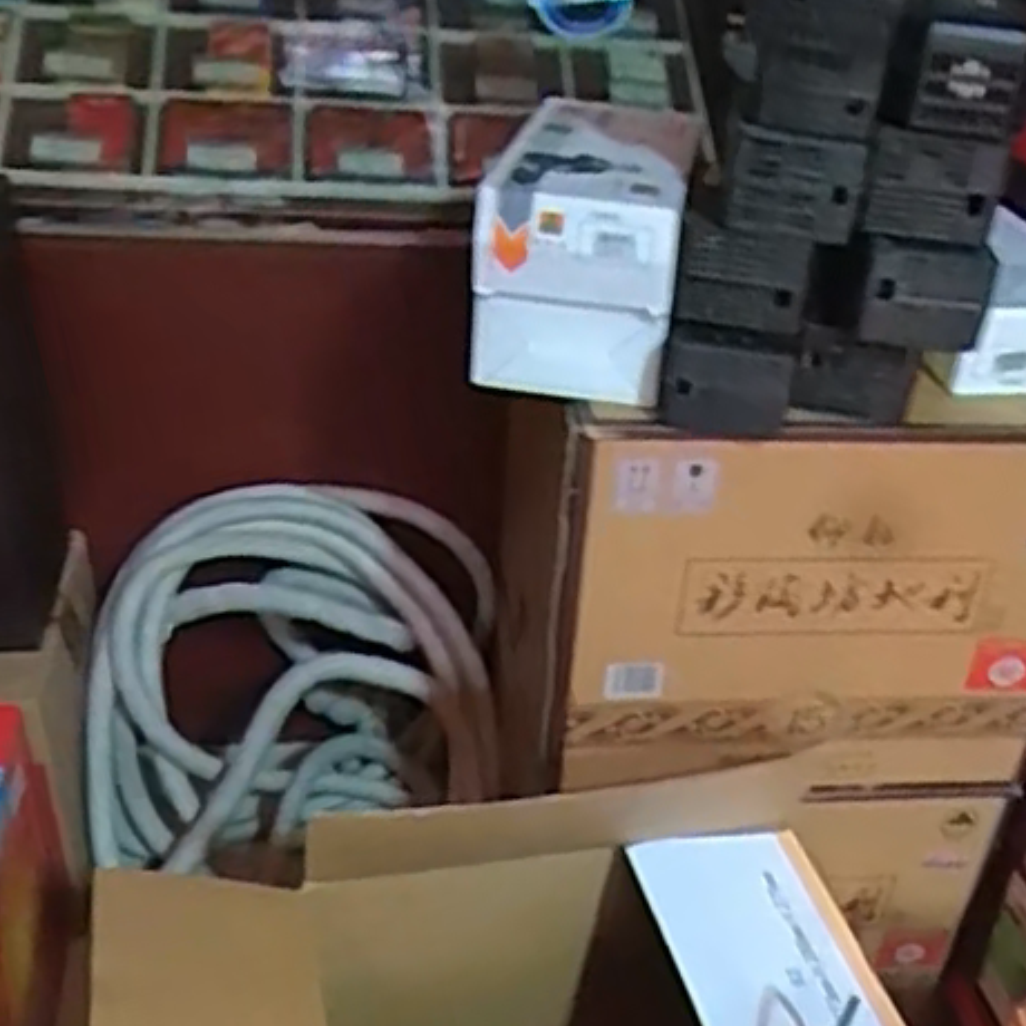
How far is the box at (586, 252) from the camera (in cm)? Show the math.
Edges: (599, 103), (557, 400)
Actual span ≈ 20.0 cm
Apparent span = √((599 − 557)² + (400 − 103)²) = 300 px
Focal length ≈ 1270 px
Distance = focal length × actual span / apparent span = 1270 × 20.0 / 300 = 84.7 cm
